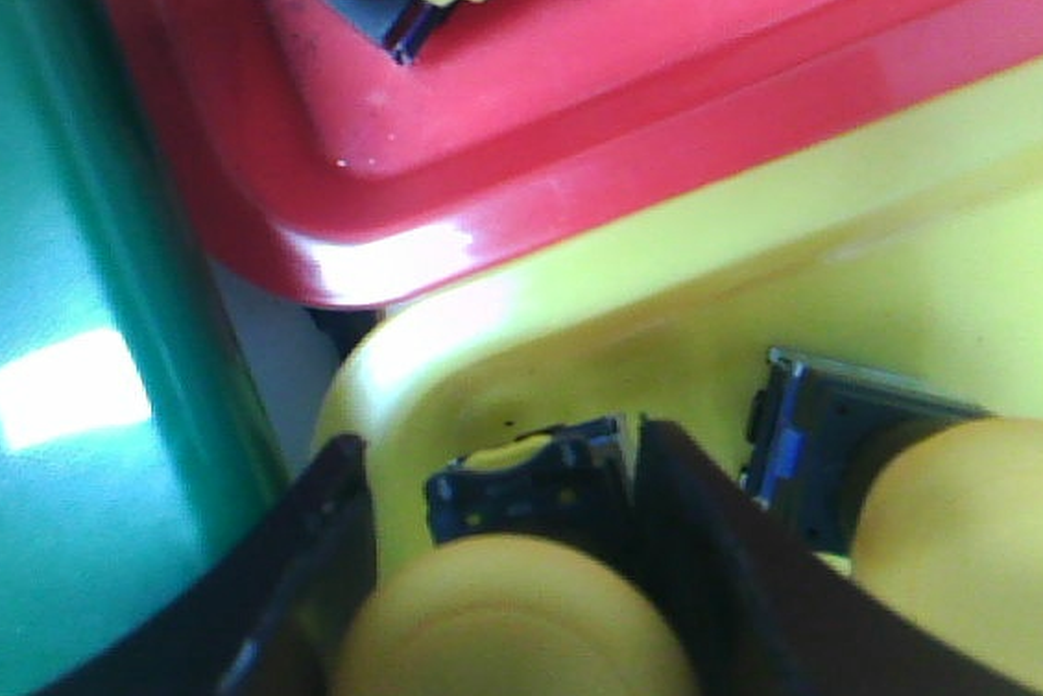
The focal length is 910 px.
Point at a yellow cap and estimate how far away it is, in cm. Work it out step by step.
Pixel: (499, 624)
Edge pixels: (353, 625), (665, 625)
Apparent size = 665 - 353 = 312 px
True size ~ 3.0 cm
Distance from the camera = focal length * true size / apparent size = 910 * 3.0 / 312 = 8.8 cm
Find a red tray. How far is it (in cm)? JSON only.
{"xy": [717, 0], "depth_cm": 18.7}
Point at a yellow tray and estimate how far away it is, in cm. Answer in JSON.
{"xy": [918, 246], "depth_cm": 18.6}
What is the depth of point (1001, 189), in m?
0.180
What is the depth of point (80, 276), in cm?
12.4
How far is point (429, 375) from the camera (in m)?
0.163
